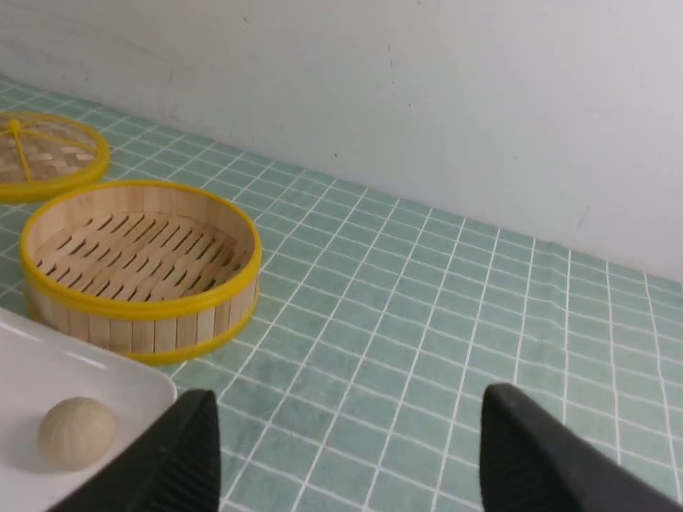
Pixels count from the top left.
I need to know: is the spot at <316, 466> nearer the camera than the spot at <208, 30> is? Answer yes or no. Yes
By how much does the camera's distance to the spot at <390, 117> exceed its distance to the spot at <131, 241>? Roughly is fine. Approximately 19 cm
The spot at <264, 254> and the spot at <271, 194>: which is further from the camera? The spot at <271, 194>
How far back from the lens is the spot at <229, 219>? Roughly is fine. Approximately 70 cm
